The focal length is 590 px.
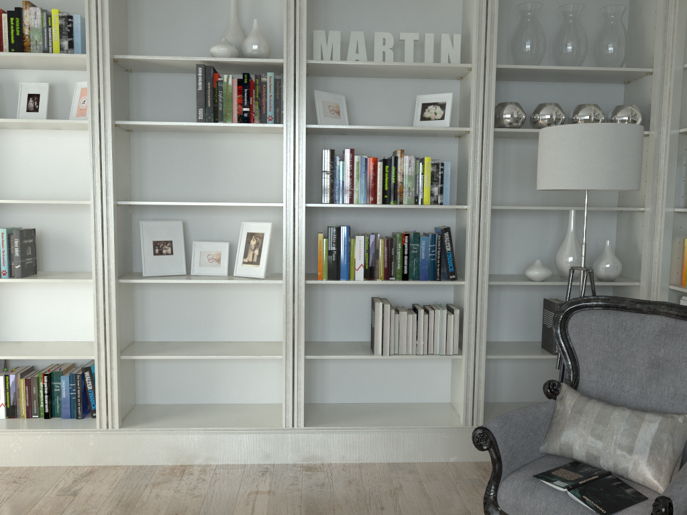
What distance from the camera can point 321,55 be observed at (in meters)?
3.37

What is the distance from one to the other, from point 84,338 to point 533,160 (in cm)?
281

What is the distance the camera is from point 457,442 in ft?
10.6

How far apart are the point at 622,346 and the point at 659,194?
1189 millimetres

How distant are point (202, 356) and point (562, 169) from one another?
201 centimetres

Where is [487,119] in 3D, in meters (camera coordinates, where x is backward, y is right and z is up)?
(-3.08, 0.75, 0.71)

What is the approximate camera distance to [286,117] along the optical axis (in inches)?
119

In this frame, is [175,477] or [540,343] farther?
[540,343]

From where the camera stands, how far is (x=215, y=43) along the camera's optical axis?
334 cm

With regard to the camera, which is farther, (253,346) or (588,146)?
(253,346)

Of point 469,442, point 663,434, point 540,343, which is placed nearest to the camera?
point 663,434

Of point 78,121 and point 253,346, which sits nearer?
point 78,121

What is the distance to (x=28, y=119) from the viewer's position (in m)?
3.01

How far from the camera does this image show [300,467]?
3154 mm

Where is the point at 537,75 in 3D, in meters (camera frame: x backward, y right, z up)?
(-3.28, 1.07, 1.00)

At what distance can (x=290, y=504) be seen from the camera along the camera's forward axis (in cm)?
276

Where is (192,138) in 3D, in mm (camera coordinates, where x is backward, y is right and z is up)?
(-3379, -856, 676)

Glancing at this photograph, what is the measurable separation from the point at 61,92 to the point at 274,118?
1249 millimetres

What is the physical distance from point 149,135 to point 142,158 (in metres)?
0.13

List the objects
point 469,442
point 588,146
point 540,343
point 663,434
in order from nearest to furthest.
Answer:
point 663,434, point 588,146, point 469,442, point 540,343

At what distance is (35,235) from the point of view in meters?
3.27

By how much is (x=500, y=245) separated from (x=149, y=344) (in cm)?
212

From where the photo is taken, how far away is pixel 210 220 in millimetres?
3430
